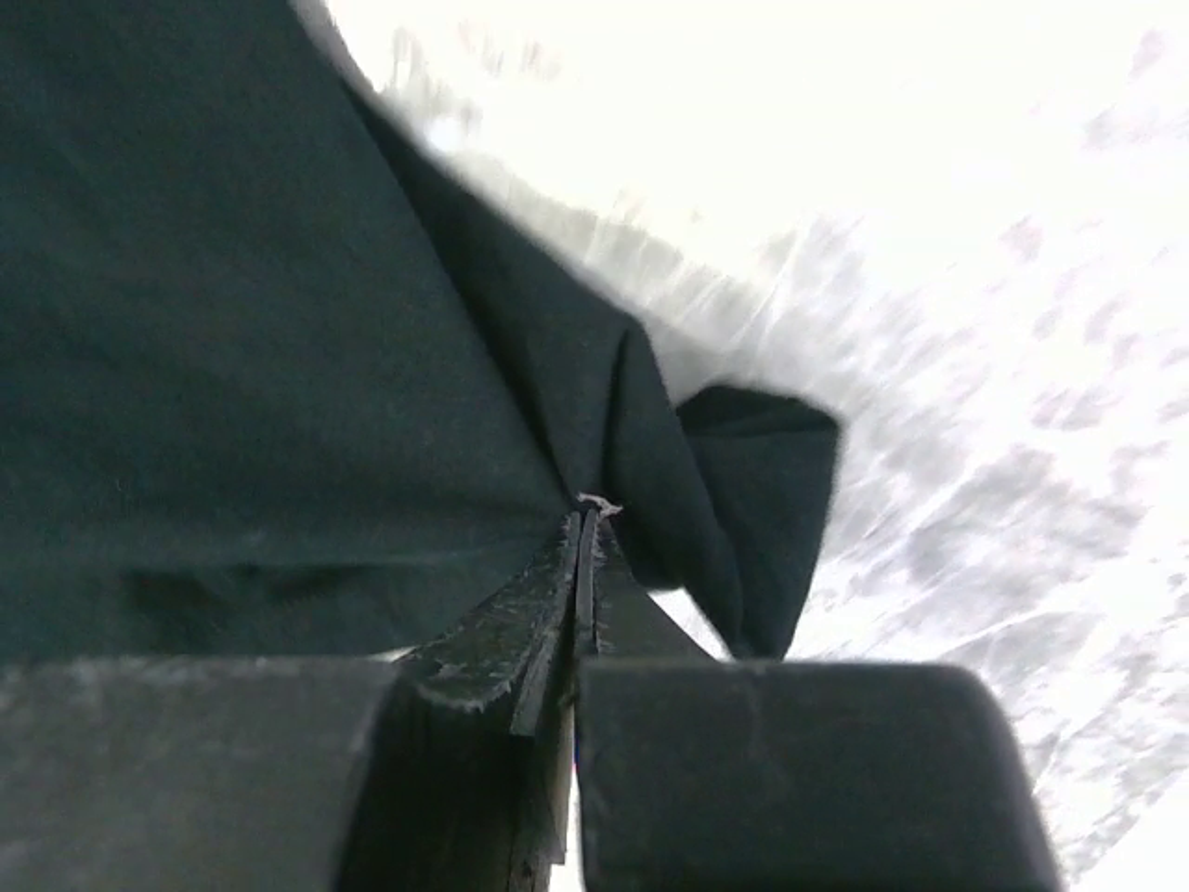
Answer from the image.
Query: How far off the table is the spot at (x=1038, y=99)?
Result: ~0.0 centimetres.
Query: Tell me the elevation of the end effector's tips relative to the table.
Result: ~6.3 centimetres.
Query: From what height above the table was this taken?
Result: ~19.7 centimetres.
